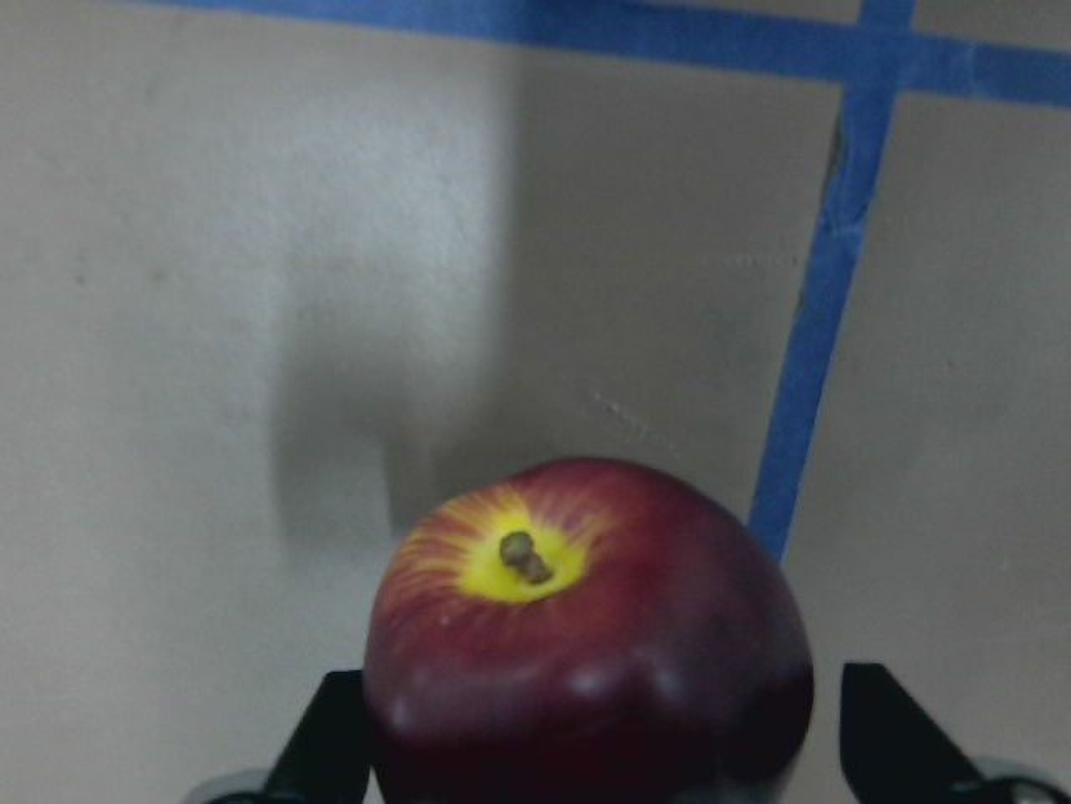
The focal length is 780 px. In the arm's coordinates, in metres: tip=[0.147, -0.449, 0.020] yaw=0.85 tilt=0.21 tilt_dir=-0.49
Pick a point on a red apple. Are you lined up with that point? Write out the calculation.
Red apple: at (586, 637)
Where the gripper would land: (588, 616)
Offset right in the image ≈ -0.006 m
Offset up in the image ≈ 0.031 m (as if seen from straight overhead; perspective puts the point's pixel below the landing spot)
Image right, in the arm's axes = (cos(yaw), sin(yaw)) = (cos(0.85), sin(0.85)) = (0.660, 0.751)
Image up, in the arm's axes = (-sin(yaw), cos(yaw)) = (-0.751, 0.660)
Move = offset right × image right + offset up × image up = -0.006 × (0.660, 0.751) + 0.031 × (-0.751, 0.660) = (-0.027, 0.016) m
Goal = tip + move = (0.147, -0.449) + (-0.027, 0.016) = (0.120, -0.433) m
Distance to move = √((-0.027)² + 0.016²) = 0.031 m
Lined up (within 0.02 m)? 0.031 ≥ 0.02, so no
